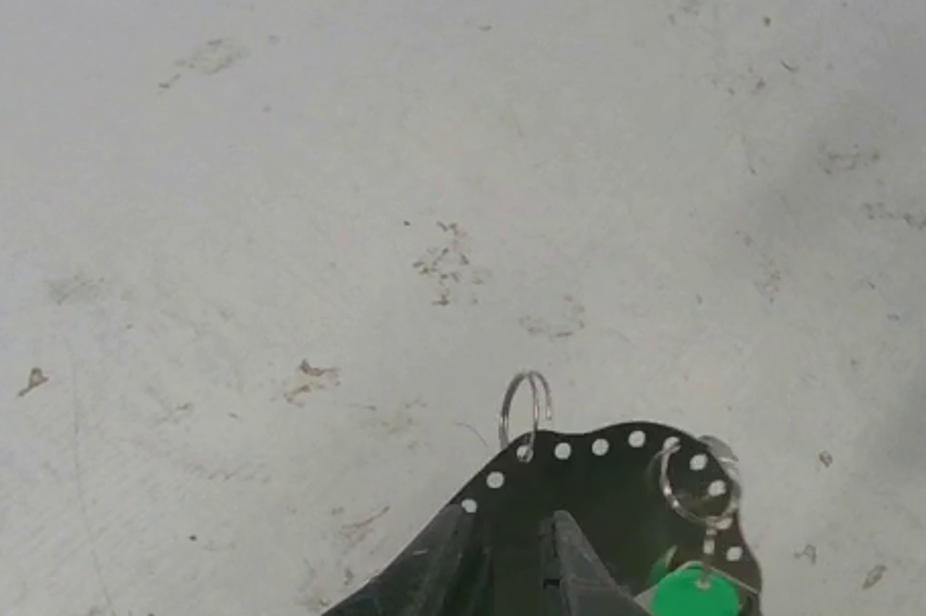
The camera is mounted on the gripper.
Determine the axial distance between the fingertips and the green tag. Report lengths in millimetres.
Answer: 26
Q: lateral offset of the green tag from the end effector's fingertips. Report lengths in millimetres.
Answer: 45 to the right
